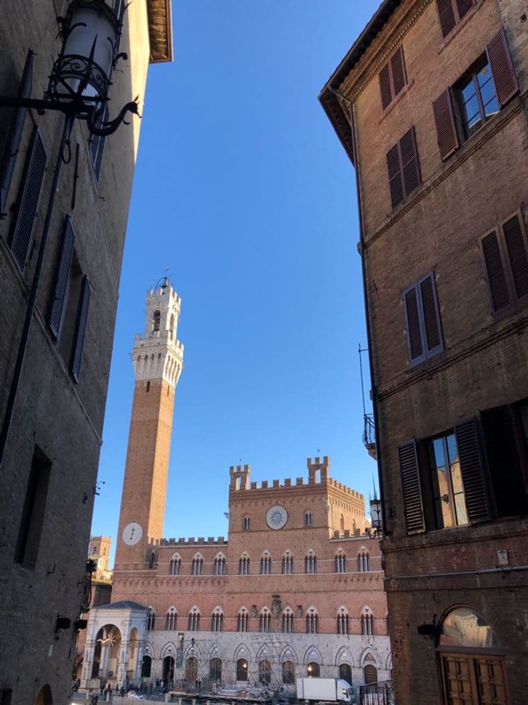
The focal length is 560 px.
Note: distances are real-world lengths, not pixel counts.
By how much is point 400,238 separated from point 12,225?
8.07 m

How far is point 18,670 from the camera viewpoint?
7.20 metres

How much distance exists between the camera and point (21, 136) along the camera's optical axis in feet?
21.3

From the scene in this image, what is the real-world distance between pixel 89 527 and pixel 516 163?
1032 cm

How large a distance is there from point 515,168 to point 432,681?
26.9 ft

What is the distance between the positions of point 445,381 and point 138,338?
6228 centimetres

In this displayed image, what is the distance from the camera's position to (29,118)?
6715 millimetres

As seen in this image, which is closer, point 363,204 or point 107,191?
point 107,191

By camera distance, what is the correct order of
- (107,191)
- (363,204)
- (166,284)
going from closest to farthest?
(107,191) → (363,204) → (166,284)

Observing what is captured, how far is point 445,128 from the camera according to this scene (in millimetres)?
11086

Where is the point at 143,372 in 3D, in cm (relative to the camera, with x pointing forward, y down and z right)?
(6675, 245, -1440)

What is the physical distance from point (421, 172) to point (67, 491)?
364 inches

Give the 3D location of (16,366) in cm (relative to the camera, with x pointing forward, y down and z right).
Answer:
(607, 15, -270)

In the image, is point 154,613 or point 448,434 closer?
point 448,434

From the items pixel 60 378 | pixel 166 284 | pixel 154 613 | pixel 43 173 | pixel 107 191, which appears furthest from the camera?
pixel 166 284

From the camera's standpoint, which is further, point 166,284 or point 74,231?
point 166,284

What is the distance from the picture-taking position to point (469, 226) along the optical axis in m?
9.91

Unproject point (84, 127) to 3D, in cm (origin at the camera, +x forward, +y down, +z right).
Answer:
(945, -382, -304)

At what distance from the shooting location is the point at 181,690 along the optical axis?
45281 millimetres

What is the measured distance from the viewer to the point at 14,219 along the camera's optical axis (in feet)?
20.7

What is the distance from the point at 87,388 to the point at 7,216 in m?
4.90

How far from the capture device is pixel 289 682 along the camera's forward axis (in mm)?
45750

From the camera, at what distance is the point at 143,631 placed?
168 ft
